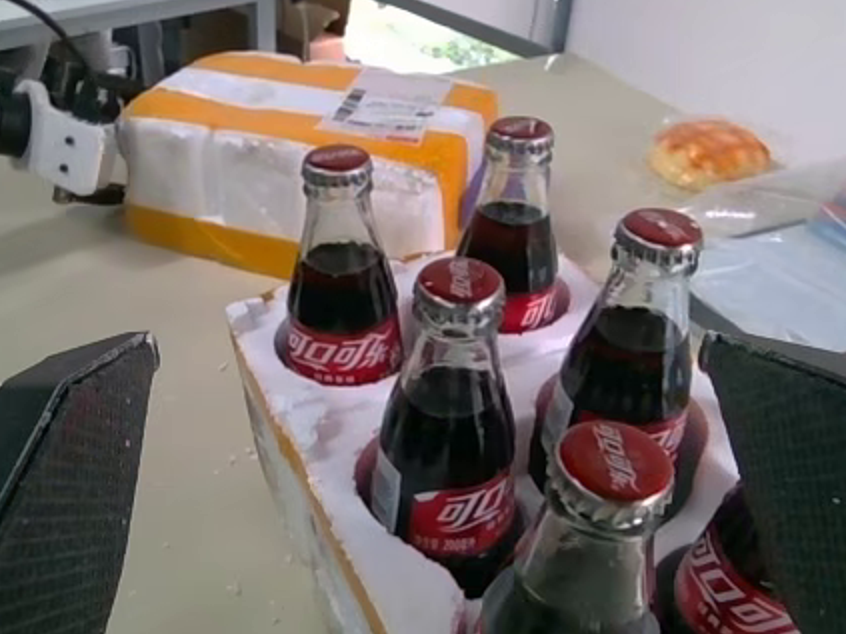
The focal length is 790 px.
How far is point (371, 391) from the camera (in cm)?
33.3
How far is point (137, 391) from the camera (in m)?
0.094
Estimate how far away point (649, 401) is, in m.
0.284
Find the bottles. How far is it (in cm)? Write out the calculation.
Position in the image: (445, 413)
Opposite edges: (381, 427), (515, 427)
Size in the image = 515 - 381 = 134 px
Physical size ≈ 4.5 cm
Depth = focal length * physical size / size in the image = 790 * 4.5 / 134 = 26.5 cm
